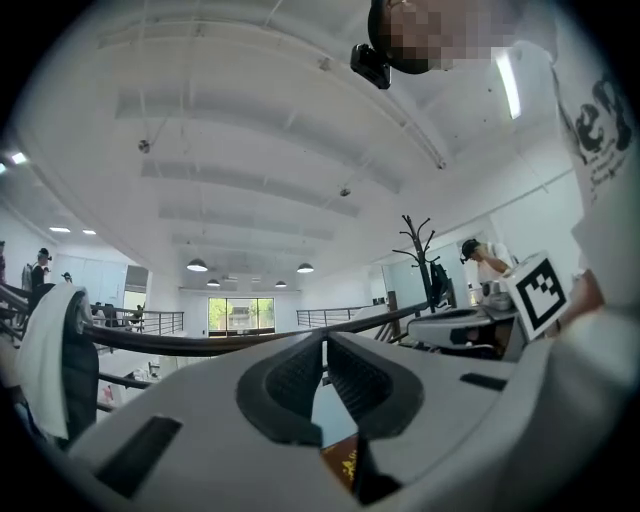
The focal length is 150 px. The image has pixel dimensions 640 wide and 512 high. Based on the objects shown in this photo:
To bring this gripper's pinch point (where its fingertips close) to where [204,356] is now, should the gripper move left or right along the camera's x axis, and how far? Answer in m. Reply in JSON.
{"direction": "left", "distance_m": 0.517}

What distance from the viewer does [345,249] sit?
489.6 cm

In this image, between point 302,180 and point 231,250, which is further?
point 231,250

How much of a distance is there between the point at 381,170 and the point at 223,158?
321.6cm

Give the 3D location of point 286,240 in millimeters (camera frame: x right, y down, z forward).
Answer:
(-1256, -565, 5178)

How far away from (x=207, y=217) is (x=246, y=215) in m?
1.124

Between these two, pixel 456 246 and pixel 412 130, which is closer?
pixel 412 130

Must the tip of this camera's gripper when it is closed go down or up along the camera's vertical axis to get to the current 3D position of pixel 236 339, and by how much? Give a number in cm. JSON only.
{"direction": "down", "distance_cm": 32.2}

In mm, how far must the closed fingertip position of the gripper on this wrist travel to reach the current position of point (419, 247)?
1166

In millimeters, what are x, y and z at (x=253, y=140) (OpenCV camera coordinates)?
(-1187, -2008, 2087)

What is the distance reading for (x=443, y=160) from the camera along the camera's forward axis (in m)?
2.192

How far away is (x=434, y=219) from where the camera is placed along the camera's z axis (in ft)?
9.068

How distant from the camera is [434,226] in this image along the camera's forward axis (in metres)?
2.760

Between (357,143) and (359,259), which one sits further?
(359,259)

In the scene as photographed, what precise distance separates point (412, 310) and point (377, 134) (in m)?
2.792

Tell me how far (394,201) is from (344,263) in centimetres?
242.0

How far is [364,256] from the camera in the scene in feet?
14.154

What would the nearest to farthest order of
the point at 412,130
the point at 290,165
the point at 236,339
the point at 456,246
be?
the point at 236,339 → the point at 412,130 → the point at 290,165 → the point at 456,246

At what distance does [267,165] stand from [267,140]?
0.567 meters

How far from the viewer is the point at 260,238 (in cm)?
484.1

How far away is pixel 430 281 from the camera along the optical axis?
947mm

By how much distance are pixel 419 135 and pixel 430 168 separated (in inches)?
48.99

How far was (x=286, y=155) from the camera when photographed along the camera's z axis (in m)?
2.498

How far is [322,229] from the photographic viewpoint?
5052mm

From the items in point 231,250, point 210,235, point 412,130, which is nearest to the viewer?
point 412,130

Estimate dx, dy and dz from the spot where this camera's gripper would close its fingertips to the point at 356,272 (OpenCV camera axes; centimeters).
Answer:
(107.0, 45.1, 455.9)

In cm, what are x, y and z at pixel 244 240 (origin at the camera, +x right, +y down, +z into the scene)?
(-266.3, -55.2, 480.5)
